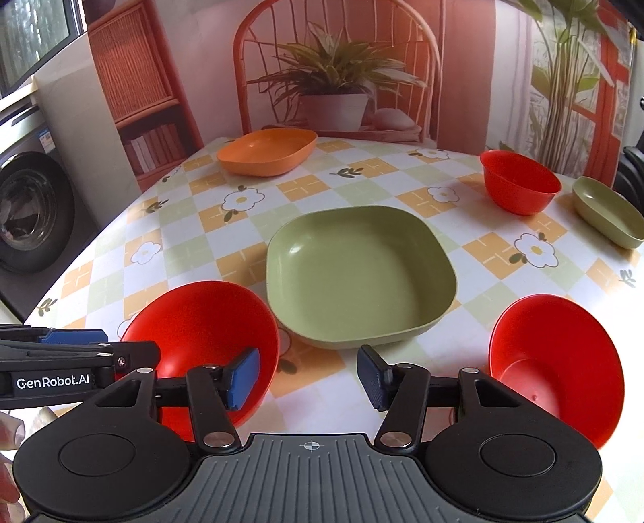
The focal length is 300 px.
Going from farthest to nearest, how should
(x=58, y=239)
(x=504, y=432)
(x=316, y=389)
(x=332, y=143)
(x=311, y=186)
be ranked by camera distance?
1. (x=58, y=239)
2. (x=332, y=143)
3. (x=311, y=186)
4. (x=316, y=389)
5. (x=504, y=432)

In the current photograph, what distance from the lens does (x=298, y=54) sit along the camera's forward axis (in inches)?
18.34

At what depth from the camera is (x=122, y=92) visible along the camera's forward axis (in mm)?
510

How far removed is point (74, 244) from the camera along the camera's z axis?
104.5 centimetres

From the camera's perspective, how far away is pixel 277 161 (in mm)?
393

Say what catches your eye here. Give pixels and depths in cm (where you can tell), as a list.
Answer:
- small green dish (607,215)
- big green plate (358,274): 26.7 cm
- orange plate (267,150): 48.7 cm
- printed backdrop (334,61): 47.2 cm

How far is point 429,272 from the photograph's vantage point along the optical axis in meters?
0.243

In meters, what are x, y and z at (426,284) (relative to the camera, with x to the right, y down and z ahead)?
(0.099, 0.003, 0.240)

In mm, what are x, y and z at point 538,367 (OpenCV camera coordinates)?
(176, 67, 173)

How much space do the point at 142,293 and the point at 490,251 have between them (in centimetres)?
37.0

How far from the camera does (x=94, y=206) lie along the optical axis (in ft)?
3.770

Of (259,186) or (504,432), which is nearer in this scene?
(504,432)

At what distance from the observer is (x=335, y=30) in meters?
0.416

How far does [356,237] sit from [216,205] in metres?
0.205

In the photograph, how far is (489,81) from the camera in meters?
0.421

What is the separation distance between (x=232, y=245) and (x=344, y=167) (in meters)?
0.214

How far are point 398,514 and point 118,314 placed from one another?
1.049 feet

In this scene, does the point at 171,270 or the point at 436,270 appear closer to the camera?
the point at 436,270
